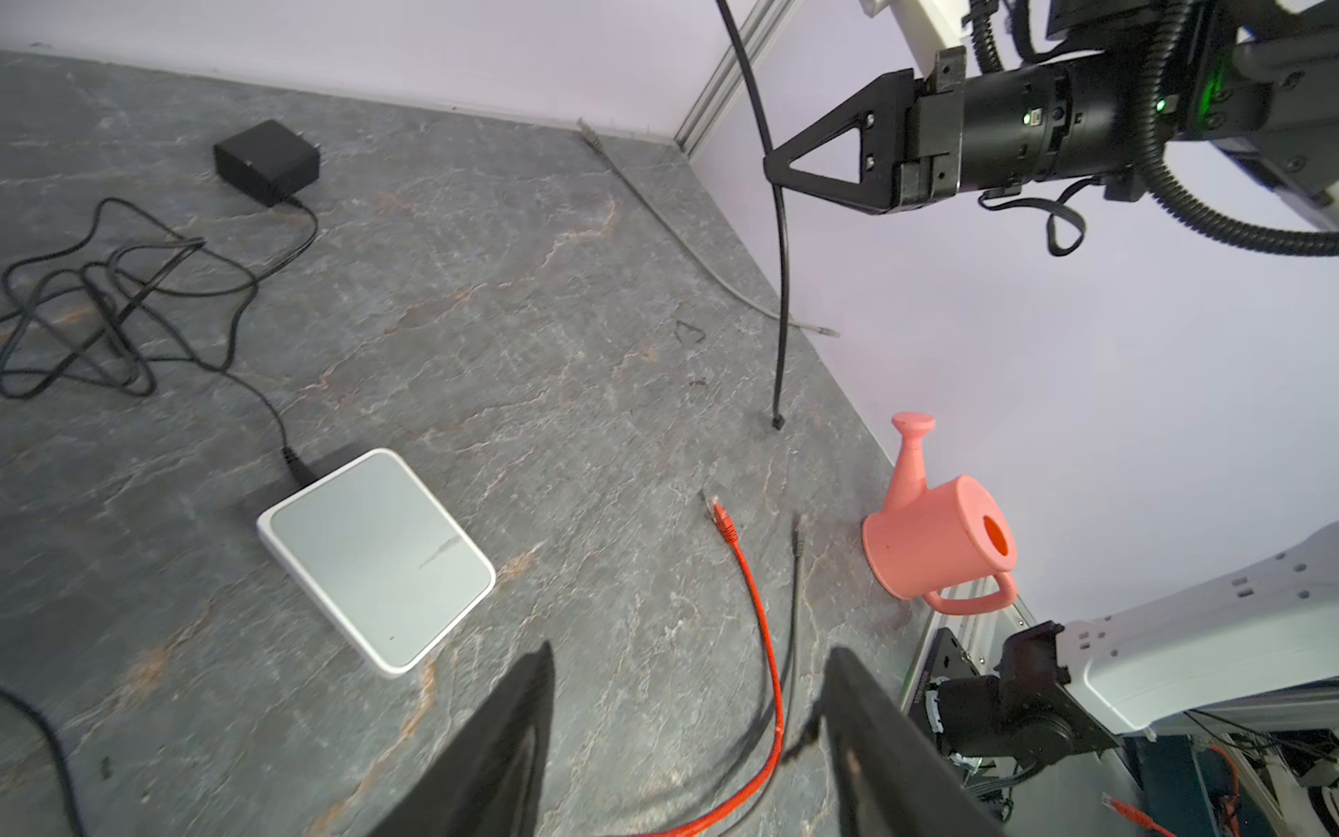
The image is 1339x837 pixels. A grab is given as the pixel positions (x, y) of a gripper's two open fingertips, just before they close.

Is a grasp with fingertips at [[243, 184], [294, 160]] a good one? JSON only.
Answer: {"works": false, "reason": "too_narrow"}

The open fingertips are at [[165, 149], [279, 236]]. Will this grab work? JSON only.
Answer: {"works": false, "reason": "slips"}

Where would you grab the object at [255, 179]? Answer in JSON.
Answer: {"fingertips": [[212, 136], [318, 216]]}

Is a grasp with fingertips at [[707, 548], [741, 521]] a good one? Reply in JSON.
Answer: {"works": true}

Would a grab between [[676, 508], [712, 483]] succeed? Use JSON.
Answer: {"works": false, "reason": "misses"}

